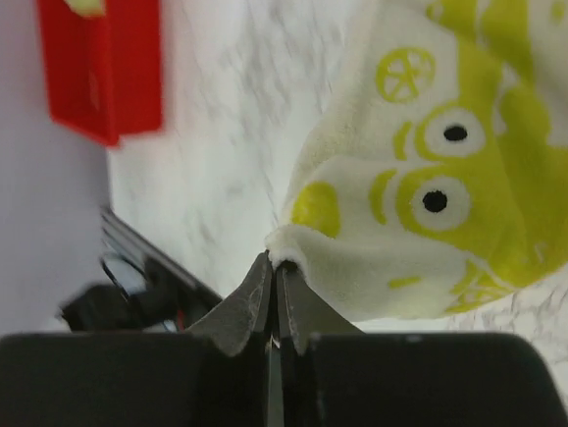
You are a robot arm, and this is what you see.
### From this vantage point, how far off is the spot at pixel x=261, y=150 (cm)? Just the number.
40.4

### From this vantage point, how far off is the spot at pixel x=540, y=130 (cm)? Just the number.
20.7

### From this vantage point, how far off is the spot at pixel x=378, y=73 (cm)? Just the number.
24.5

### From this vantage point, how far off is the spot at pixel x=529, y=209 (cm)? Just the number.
20.7

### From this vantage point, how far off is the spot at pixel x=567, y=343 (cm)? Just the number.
23.1

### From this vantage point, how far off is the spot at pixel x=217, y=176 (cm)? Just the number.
47.0

